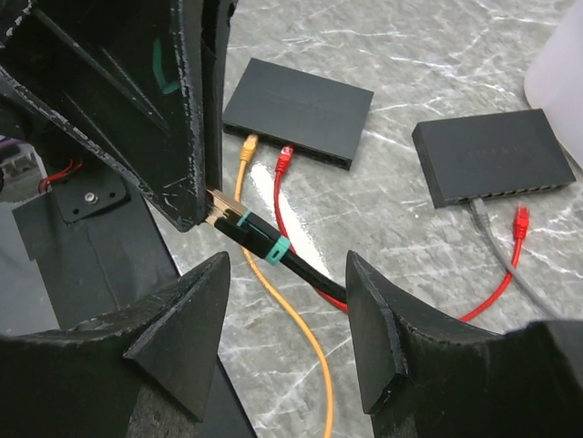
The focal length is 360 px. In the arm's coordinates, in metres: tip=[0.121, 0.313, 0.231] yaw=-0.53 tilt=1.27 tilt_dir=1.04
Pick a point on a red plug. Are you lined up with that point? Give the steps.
Red plug: pixel (523, 216)
Where the gripper would land if lowered straight down: (285, 261)
Gap right in the image ≈ 0.252 m
Gap up in the image ≈ 0.112 m
Image right, in the arm's axes = (cos(yaw), sin(yaw)) = (cos(-0.53), sin(-0.53)) = (0.863, -0.506)
Image up, in the arm's axes = (-sin(yaw), cos(yaw)) = (0.506, 0.863)
Move = gap right · image right + gap up · image up = 0.252 · (0.863, -0.506) + 0.112 · (0.506, 0.863) = (0.274, -0.031) m
New position = tip + move = (0.121, 0.313) + (0.274, -0.031) = (0.395, 0.282) m
Length of the move = √(0.274² + (-0.031)²) = 0.276 m
Lined up (within 0.02 m)? 0.276 ≥ 0.02, so no
